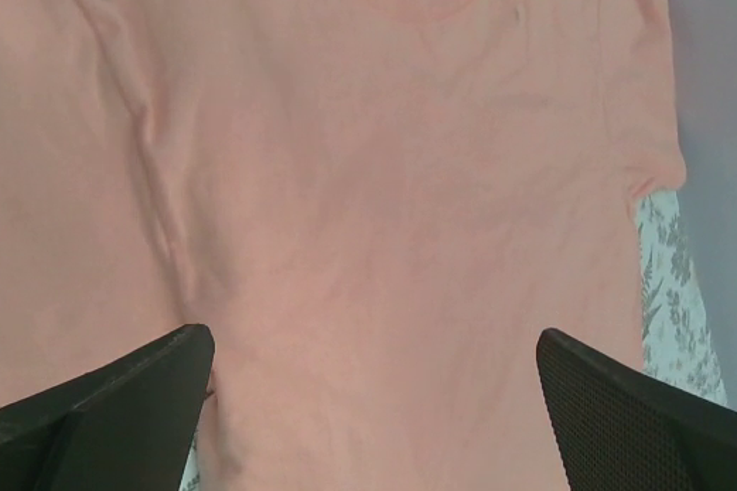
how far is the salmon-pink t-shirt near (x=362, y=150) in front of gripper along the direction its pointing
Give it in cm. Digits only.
19.6
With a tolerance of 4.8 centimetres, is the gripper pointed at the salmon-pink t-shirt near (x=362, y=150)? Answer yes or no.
no
